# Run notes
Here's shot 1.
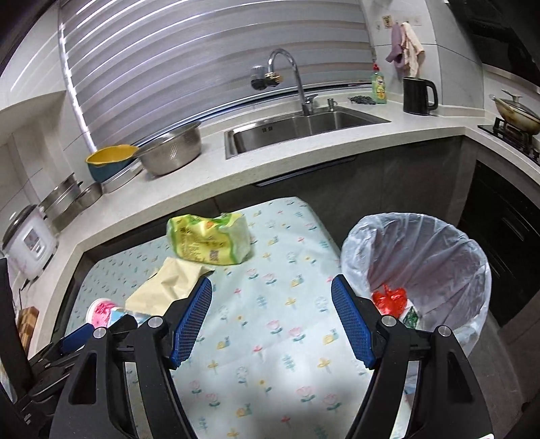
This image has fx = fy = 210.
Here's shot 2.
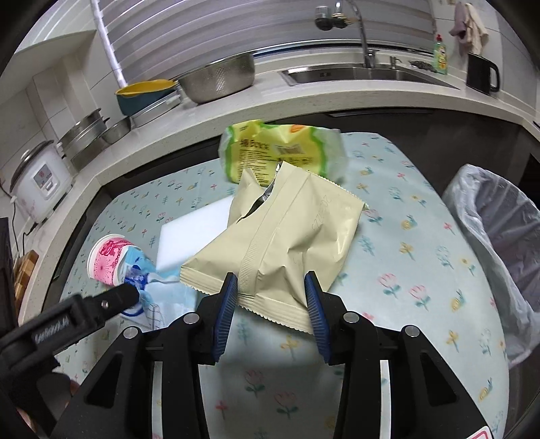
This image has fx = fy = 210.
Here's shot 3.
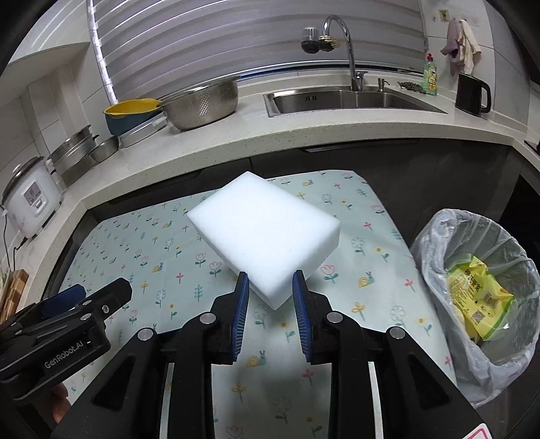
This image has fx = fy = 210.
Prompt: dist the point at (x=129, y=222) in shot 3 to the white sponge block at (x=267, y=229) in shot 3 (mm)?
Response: 399 millimetres.

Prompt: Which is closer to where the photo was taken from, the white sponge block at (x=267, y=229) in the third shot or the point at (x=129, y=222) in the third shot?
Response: The white sponge block at (x=267, y=229) in the third shot.

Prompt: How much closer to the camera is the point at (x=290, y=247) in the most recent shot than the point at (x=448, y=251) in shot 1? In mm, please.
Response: 164 millimetres.

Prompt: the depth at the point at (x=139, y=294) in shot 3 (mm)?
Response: 241 millimetres.

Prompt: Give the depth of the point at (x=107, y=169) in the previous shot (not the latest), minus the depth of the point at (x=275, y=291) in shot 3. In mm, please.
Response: 298 millimetres.

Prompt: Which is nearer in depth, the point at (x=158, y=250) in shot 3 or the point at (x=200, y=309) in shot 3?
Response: The point at (x=200, y=309) in shot 3.

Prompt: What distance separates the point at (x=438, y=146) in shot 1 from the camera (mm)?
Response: 550 millimetres.

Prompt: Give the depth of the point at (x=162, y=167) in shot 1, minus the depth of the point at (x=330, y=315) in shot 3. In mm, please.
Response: 525 millimetres.

